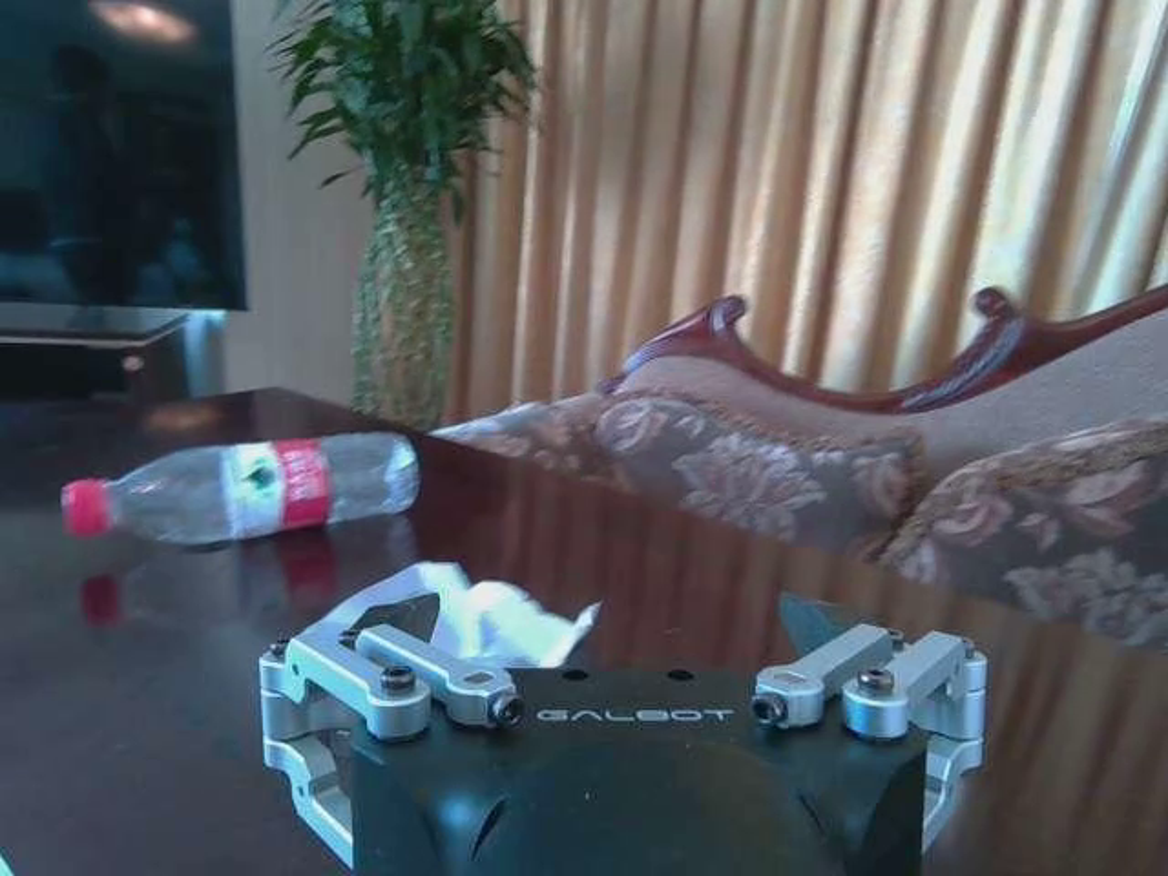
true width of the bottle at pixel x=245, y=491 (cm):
6.2
